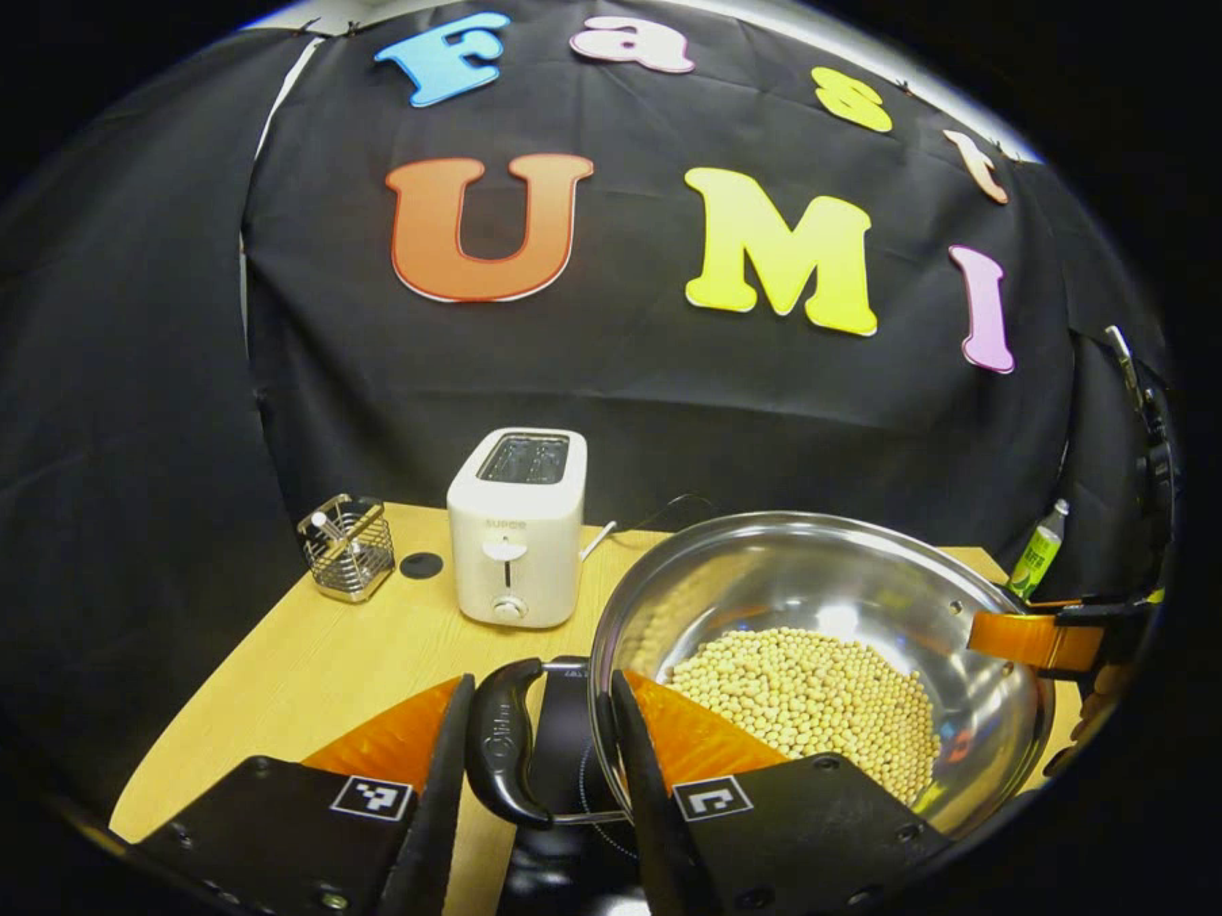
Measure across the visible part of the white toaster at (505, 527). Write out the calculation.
Actual size ≈ 11.1 cm
Edge pixels: (450, 525), (581, 530)
Size in pixels = sqrt((581 - 450)^2 + (530 - 525)^2) = 131 px
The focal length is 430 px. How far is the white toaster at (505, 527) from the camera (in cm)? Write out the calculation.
Depth = focal length * actual size / size in pixels = 430 * 11.1 / 131 = 36.4 cm
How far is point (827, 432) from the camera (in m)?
0.605
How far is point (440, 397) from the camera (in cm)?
62.4
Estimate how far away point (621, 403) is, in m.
0.632
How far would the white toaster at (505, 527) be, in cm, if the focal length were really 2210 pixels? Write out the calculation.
Depth = focal length * actual size / size in pixels = 2210 * 11.1 / 131 = 187.3 cm
